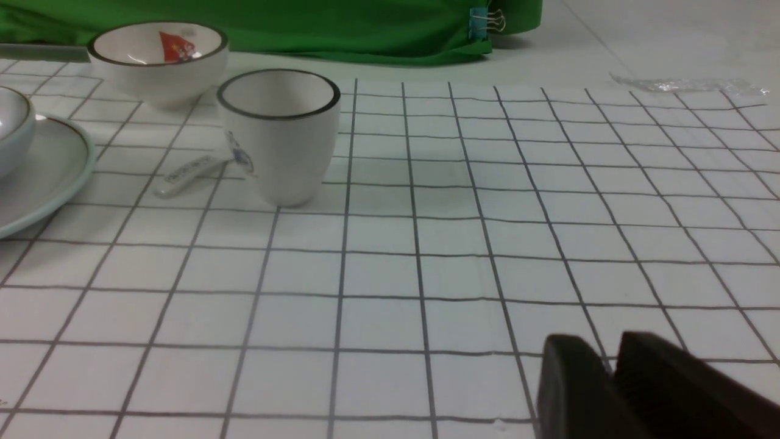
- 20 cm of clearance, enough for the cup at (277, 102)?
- Yes
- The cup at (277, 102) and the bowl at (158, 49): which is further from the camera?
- I'd go with the bowl.
